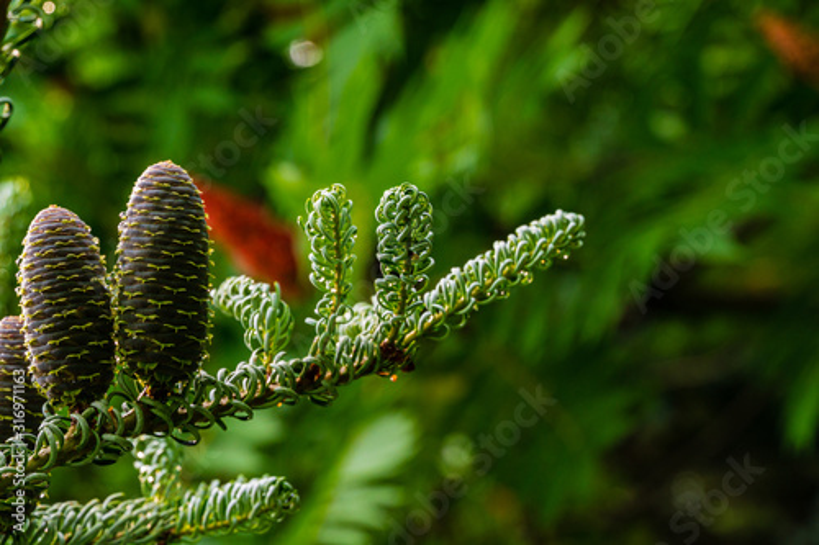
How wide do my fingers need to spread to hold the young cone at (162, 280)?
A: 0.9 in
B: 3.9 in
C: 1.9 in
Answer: A
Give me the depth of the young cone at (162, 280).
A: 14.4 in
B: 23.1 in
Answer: A
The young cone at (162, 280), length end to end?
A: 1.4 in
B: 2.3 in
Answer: B
